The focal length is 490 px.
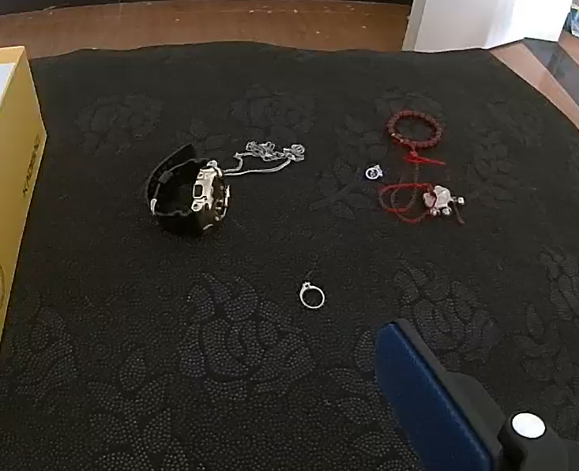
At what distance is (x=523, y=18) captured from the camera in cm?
164.8

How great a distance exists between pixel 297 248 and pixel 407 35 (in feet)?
3.869

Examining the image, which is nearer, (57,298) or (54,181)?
(57,298)

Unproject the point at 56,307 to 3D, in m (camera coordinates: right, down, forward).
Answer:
(-0.172, 0.058, 0.331)

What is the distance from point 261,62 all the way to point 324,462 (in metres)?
0.452

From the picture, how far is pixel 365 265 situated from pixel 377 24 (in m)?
1.496

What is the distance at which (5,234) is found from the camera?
31.9cm

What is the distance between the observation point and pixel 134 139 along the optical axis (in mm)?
454

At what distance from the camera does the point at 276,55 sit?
22.89 inches

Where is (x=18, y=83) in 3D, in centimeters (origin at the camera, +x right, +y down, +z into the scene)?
(-22.1, -12.6, 34.2)

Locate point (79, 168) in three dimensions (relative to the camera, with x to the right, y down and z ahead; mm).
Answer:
(-195, -62, 419)

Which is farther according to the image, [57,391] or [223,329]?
[223,329]

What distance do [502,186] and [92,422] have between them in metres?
0.446

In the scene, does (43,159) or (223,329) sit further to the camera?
(43,159)

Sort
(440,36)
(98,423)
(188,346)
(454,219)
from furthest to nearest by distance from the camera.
(440,36)
(454,219)
(188,346)
(98,423)

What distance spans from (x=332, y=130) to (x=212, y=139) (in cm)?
12.8

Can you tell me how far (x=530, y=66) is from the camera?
1.654 metres

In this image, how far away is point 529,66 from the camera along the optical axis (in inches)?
65.10

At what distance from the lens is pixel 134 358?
1.051 feet

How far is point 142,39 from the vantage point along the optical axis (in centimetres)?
139.5

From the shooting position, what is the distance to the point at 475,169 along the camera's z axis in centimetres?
49.9

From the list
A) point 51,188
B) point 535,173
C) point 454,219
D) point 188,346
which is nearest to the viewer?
point 188,346

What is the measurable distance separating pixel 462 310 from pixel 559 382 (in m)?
0.115
